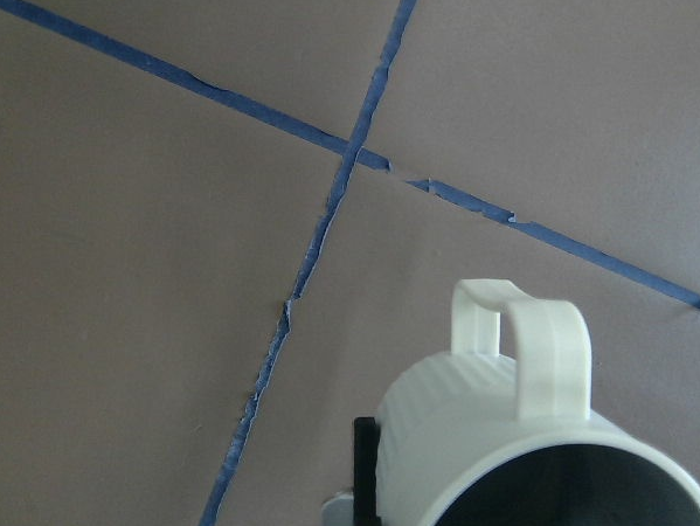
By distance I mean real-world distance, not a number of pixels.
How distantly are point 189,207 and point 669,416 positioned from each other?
1.291 ft

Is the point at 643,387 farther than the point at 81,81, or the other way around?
the point at 643,387

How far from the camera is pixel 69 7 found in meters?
0.314

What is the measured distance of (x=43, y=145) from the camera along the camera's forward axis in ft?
1.044

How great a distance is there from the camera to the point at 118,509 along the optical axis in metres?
0.347

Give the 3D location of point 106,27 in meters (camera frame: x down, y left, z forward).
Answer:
(-0.139, 0.143, 0.319)

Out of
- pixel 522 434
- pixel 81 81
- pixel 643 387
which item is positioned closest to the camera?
pixel 522 434

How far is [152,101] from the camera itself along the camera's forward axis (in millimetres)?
328

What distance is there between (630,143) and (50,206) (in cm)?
39.4

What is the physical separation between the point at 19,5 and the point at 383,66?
0.217 m

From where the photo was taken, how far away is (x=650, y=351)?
0.417 m

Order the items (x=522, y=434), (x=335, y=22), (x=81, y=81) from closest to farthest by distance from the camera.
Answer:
(x=522, y=434), (x=81, y=81), (x=335, y=22)

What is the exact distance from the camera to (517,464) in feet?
0.703

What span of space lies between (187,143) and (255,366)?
0.148m

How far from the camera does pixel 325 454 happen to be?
37.1cm

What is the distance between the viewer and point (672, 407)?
42.6cm

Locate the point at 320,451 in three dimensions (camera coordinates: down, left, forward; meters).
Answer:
(0.129, 0.020, 0.371)

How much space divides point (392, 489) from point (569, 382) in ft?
0.206

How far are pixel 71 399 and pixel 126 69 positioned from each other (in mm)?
203

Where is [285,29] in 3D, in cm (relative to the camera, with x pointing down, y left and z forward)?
(-14.6, 4.0, 34.0)

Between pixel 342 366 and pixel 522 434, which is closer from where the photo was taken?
pixel 522 434

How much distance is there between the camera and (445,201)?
0.372 metres
